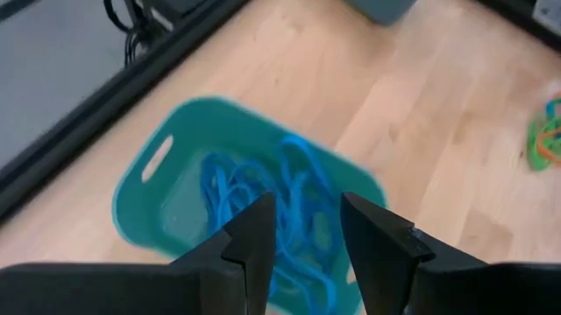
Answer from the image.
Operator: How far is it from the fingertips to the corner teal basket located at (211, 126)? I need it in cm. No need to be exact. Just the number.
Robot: 12
